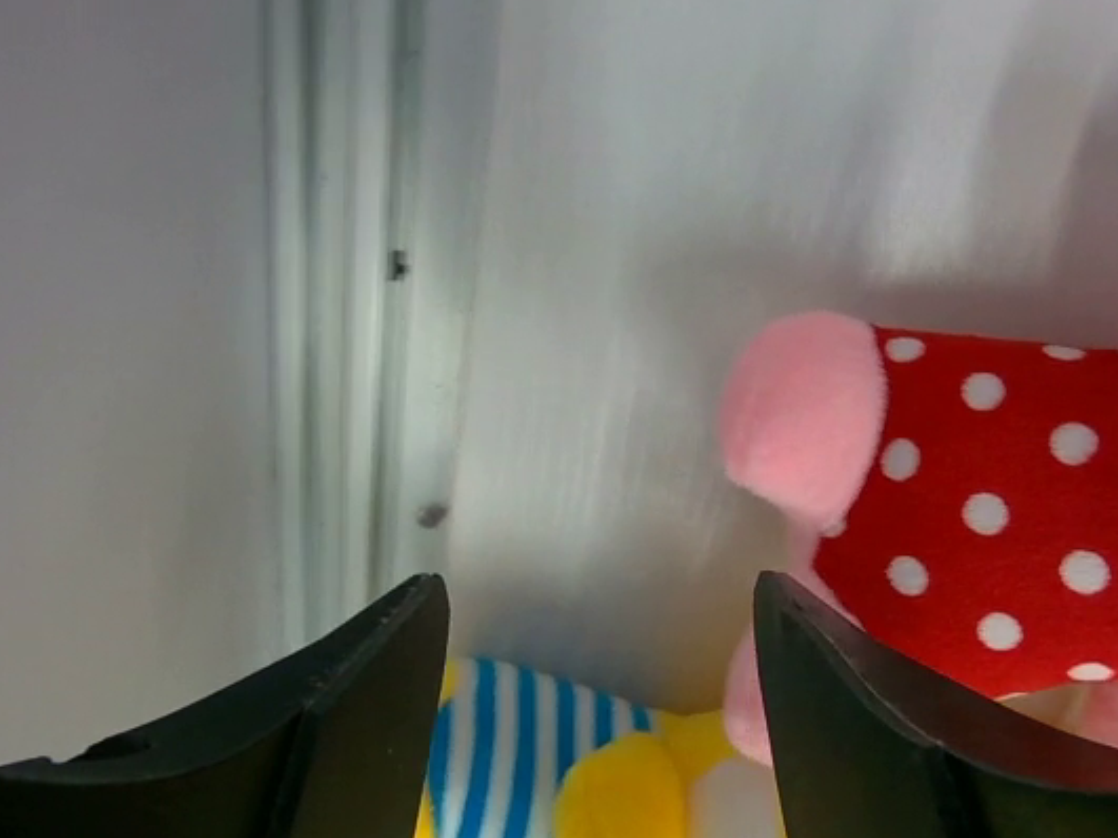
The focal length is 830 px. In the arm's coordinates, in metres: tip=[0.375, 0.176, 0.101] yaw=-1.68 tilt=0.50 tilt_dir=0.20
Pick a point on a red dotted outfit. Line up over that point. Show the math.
Red dotted outfit: at (1036, 531)
Spot straight below the gripper: (649, 446)
Gap right in the image: about 0.081 m
Gap up in the image: about 0.008 m, ignoring height (the point only appears below the landing spot because of the viewpoint)
Image right, in the arm's axes = (cos(yaw), sin(yaw)) = (cos(-1.68), sin(-1.68)) = (-0.109, -0.994)
Image up, in the arm's axes = (-sin(yaw), cos(yaw)) = (0.994, -0.109)
Move = gap right * image right + gap up * image up = 0.081 * (-0.109, -0.994) + 0.008 * (0.994, -0.109) = (-0.001, -0.081) m
New position = tip + move = (0.375, 0.176) + (-0.001, -0.081) = (0.374, 0.095) m
Length of the move = sqrt((-0.001)^2 + (-0.081)^2) = 0.081 m
Lined up already (within 0.02 m)? 0.081 >= 0.02, so no
